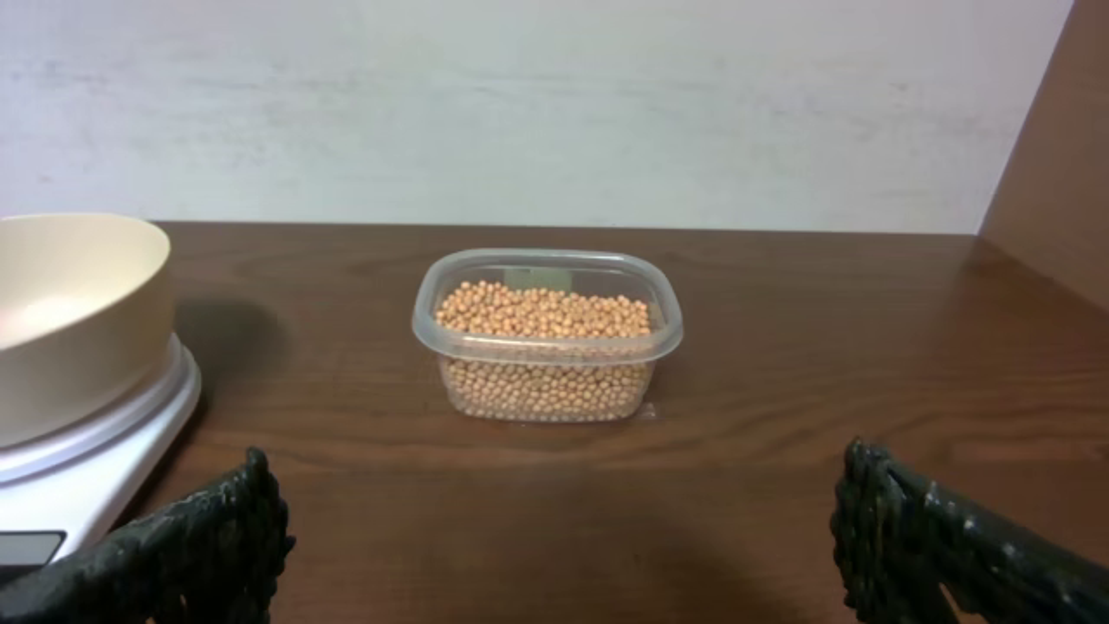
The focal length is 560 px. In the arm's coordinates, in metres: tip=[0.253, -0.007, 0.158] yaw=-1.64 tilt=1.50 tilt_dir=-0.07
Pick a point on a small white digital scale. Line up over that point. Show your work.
Small white digital scale: pixel (75, 474)
Where the gripper would land: below the picture
Error right in the picture ≈ -0.232 m
Error up in the picture ≈ 0.133 m
Picture right, in the arm's axes = (cos(yaw), sin(yaw)) = (cos(-1.64), sin(-1.64)) = (-0.069, -0.998)
Picture up, in the arm's axes = (-sin(yaw), cos(yaw)) = (0.998, -0.069)
Move = error right × picture right + error up × picture up = -0.232 × (-0.069, -0.998) + 0.133 × (0.998, -0.069) = (0.149, 0.222) m
Goal = tip + move = (0.253, -0.007) + (0.149, 0.222) = (0.402, 0.215) m
Distance to move = √(0.149² + 0.222²) = 0.267 m
Lined up before the move (within 0.02 m)? 0.267 ≥ 0.02, so no
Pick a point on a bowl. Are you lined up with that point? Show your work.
Bowl: pixel (87, 293)
Where the gripper would land: below the picture
Error right in the picture ≈ -0.289 m
Error up in the picture ≈ 0.243 m
Picture right, in the arm's axes = (cos(yaw), sin(yaw)) = (cos(-1.64), sin(-1.64)) = (-0.069, -0.998)
Picture up, in the arm's axes = (-sin(yaw), cos(yaw)) = (0.998, -0.069)
Move = error right × picture right + error up × picture up = -0.289 × (-0.069, -0.998) + 0.243 × (0.998, -0.069) = (0.262, 0.272) m
Goal = tip + move = (0.253, -0.007) + (0.262, 0.272) = (0.515, 0.265) m
Distance to move = √(0.262² + 0.272²) = 0.378 m
Lined up (within 0.02 m)? 0.378 ≥ 0.02, so no
